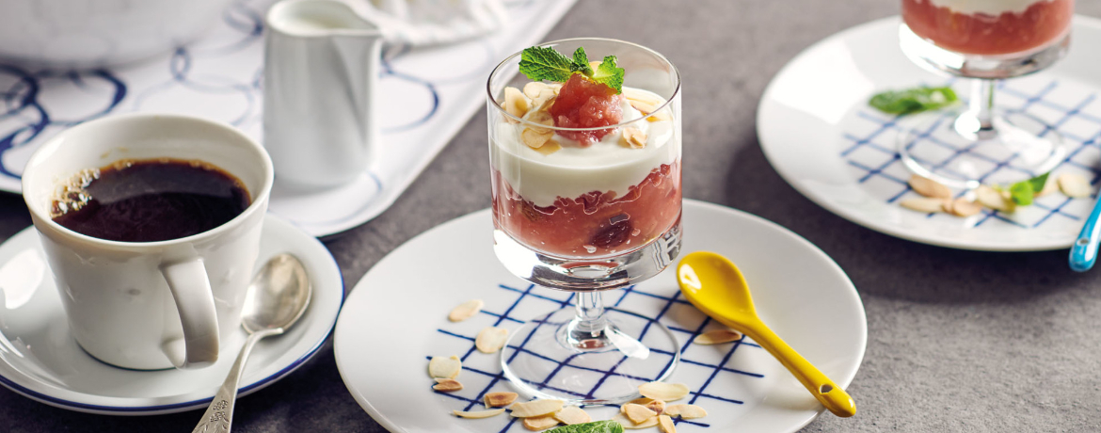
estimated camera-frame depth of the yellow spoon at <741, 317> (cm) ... 52.7
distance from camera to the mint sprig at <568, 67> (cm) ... 48.3
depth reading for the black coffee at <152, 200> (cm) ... 52.3
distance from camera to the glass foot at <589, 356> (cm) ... 52.9
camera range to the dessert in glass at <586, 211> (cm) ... 47.3
